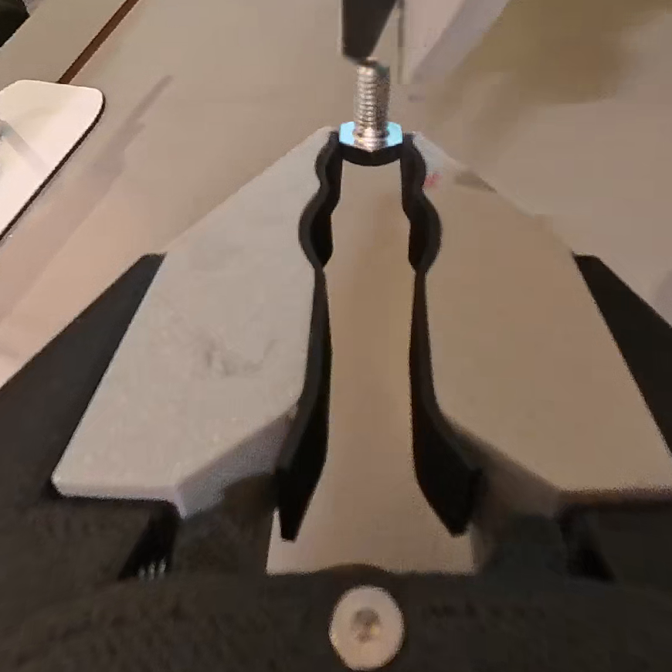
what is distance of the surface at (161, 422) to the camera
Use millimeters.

About 76 millimetres

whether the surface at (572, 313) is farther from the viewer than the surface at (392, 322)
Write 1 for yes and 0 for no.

0

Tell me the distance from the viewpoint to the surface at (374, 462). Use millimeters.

About 207 millimetres

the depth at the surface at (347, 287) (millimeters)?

About 240 millimetres

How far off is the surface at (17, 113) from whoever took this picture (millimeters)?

About 457 millimetres

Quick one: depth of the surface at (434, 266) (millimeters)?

About 92 millimetres

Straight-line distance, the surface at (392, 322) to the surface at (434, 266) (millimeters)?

About 132 millimetres

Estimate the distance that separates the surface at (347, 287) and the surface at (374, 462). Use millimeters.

About 66 millimetres

